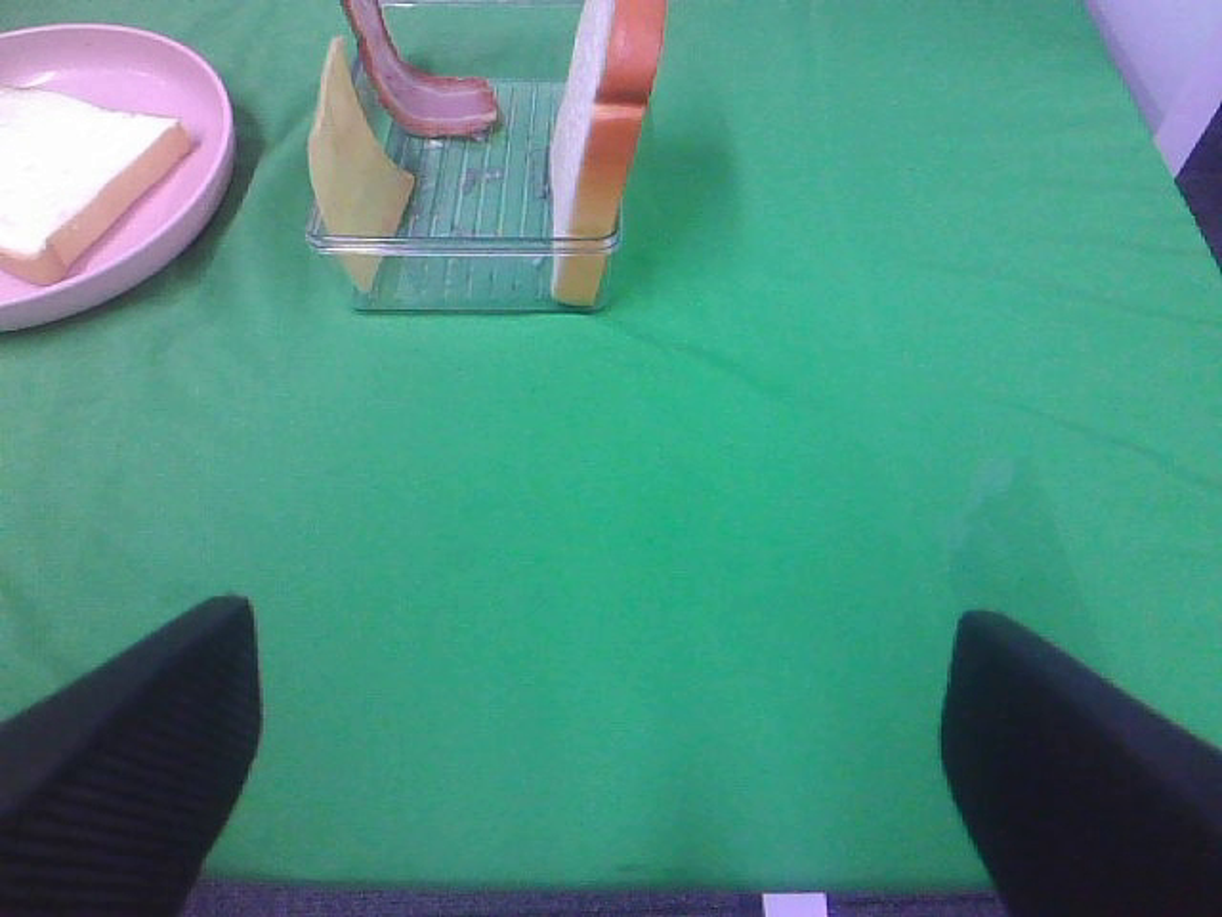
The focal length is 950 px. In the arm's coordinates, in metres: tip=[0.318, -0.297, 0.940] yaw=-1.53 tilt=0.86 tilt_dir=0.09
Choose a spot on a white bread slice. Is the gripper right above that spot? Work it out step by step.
White bread slice: at (79, 161)
Where the gripper would land: (637, 837)
Error right in the picture ≈ -0.256 m
Error up in the picture ≈ 0.299 m
Picture right, in the arm's axes = (cos(yaw), sin(yaw)) = (cos(-1.53), sin(-1.53)) = (0.041, -0.999)
Picture up, in the arm's axes = (-sin(yaw), cos(yaw)) = (0.999, 0.041)
Move = error right × picture right + error up × picture up = -0.256 × (0.041, -0.999) + 0.299 × (0.999, 0.041) = (0.288, 0.268) m
New position = tip + move = (0.318, -0.297) + (0.288, 0.268) = (0.606, -0.029) m
Distance to move = √(0.288² + 0.268²) = 0.393 m
Lined up (within 0.02 m)? 0.393 ≥ 0.02, so no
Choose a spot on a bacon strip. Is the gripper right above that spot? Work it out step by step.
Bacon strip: at (430, 106)
Where the gripper would land: (637, 837)
Error right in the picture ≈ -0.100 m
Error up in the picture ≈ 0.359 m
Picture right, in the arm's axes = (cos(yaw), sin(yaw)) = (cos(-1.53), sin(-1.53)) = (0.041, -0.999)
Picture up, in the arm's axes = (-sin(yaw), cos(yaw)) = (0.999, 0.041)
Move = error right × picture right + error up × picture up = -0.100 × (0.041, -0.999) + 0.359 × (0.999, 0.041) = (0.355, 0.115) m
New position = tip + move = (0.318, -0.297) + (0.355, 0.115) = (0.673, -0.182) m
Distance to move = √(0.355² + 0.115²) = 0.373 m
Lined up (within 0.02 m)? 0.373 ≥ 0.02, so no
